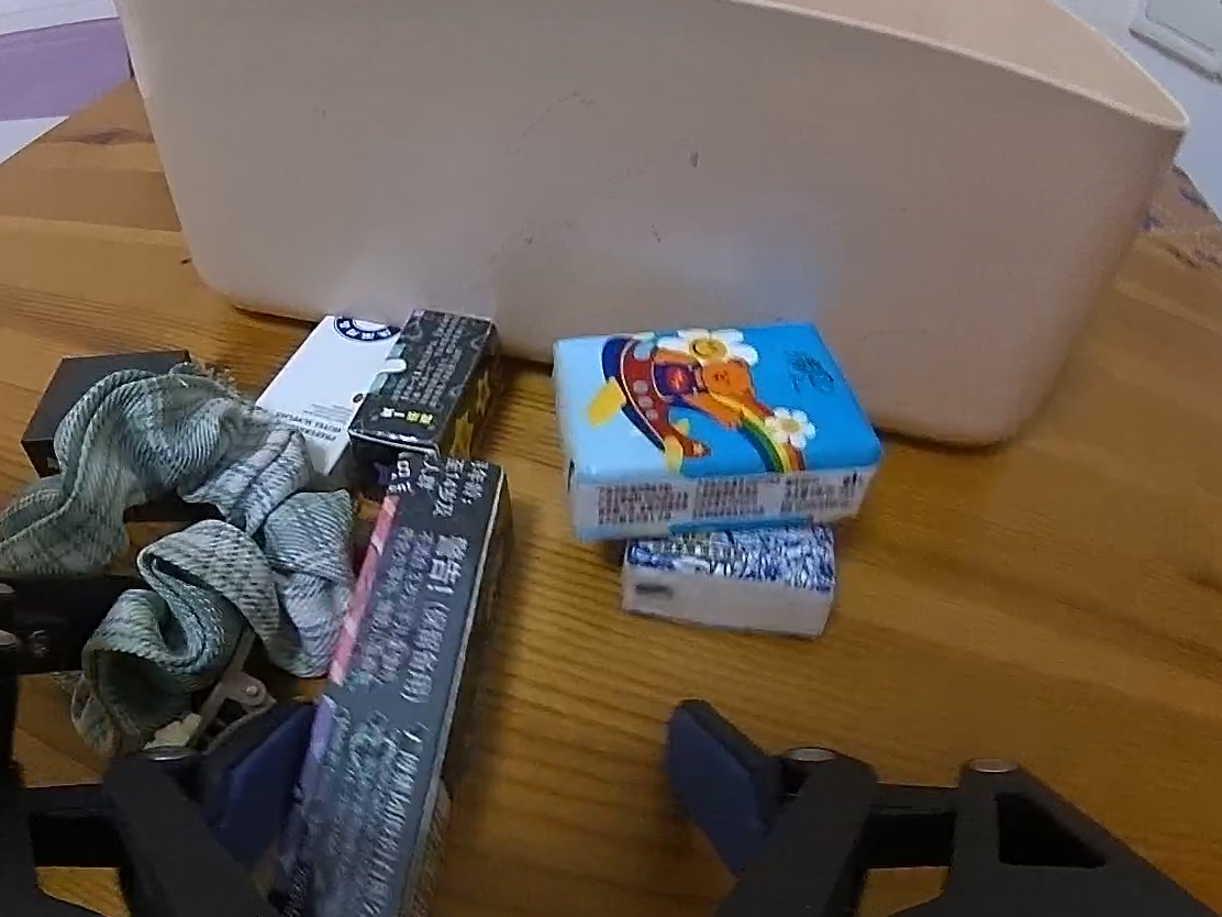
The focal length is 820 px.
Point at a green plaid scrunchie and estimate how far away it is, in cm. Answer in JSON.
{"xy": [203, 534], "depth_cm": 15.3}
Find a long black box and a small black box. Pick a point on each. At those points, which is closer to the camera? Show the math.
Long black box: at (409, 647), depth: about 15.4 cm
Small black box: at (424, 387), depth: about 20.1 cm
Depths: 15.4 < 20.1
Closer: long black box
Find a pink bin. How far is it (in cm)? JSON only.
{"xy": [618, 128], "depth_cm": 16.2}
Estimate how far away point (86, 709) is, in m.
0.154
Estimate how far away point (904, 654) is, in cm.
17.9
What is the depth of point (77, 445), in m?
0.146
